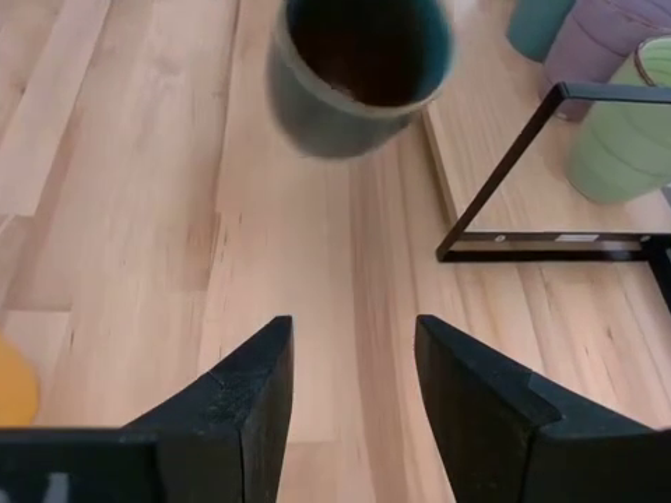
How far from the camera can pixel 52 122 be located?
389 millimetres

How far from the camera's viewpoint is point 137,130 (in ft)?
1.310

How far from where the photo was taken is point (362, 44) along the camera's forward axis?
29.0cm

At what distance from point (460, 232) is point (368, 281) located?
8.0 centimetres

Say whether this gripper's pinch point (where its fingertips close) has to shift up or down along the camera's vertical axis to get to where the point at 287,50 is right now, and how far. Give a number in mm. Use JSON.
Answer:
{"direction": "up", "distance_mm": 125}

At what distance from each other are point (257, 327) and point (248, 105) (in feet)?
0.747

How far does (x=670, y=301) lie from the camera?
0.398 m

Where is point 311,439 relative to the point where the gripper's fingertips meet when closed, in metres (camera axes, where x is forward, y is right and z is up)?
(0.186, -0.022, -0.104)

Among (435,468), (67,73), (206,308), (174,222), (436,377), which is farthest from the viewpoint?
(67,73)

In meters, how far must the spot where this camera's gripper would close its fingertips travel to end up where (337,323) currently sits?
0.233

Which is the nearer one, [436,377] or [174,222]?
[436,377]

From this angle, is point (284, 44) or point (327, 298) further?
point (327, 298)

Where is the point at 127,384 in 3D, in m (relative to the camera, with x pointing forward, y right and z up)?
(0.292, -0.137, -0.088)

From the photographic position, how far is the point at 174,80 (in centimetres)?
43.8

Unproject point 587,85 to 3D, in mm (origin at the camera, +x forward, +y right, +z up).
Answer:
(231, 126, 83)

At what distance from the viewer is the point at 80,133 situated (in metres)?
0.388

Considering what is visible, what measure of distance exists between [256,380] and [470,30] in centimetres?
50.9

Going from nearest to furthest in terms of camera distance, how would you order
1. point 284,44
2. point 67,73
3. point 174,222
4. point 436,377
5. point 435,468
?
point 436,377, point 284,44, point 435,468, point 174,222, point 67,73

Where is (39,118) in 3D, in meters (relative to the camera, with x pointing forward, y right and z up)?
(0.389, -0.263, 0.119)

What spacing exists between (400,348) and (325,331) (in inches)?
2.27

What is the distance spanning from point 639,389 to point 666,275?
0.112 meters

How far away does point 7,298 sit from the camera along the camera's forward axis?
306mm

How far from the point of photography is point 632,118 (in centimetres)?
30.9

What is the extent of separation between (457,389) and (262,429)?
1.41 inches

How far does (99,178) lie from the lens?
14.50 inches

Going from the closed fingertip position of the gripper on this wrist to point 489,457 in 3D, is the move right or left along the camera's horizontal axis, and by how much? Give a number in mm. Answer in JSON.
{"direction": "right", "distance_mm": 18}
